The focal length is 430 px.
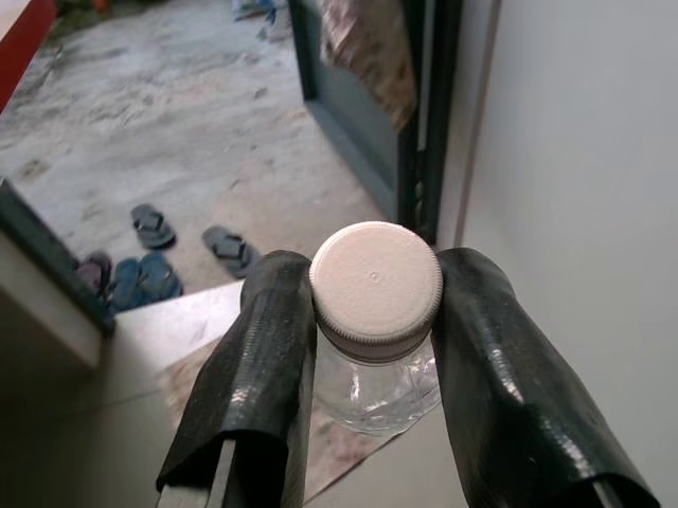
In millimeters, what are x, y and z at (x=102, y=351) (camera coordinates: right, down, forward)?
(-559, 234, 996)

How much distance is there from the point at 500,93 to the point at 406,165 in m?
0.329

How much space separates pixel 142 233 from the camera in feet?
4.346

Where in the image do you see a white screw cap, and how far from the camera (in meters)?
(373, 277), 0.088 meters

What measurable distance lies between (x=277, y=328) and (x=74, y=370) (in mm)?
1069

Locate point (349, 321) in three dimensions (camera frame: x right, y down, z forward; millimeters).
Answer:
(1, 13, 83)

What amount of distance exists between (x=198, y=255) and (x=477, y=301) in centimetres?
128.5

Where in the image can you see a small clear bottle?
(375, 381)

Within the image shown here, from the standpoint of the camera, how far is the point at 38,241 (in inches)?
33.97

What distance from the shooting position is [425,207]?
105.2 cm

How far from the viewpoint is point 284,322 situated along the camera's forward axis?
2.73 inches

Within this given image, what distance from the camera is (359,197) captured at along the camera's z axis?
1351mm

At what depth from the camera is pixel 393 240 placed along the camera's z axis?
94 mm

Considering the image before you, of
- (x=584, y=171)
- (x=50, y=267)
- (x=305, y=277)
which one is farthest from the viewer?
(x=50, y=267)

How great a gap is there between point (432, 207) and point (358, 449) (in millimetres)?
564

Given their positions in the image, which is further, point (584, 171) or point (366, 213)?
point (366, 213)

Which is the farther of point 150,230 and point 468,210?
point 150,230

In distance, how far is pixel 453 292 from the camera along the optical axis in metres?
0.080

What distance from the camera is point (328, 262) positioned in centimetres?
9.1
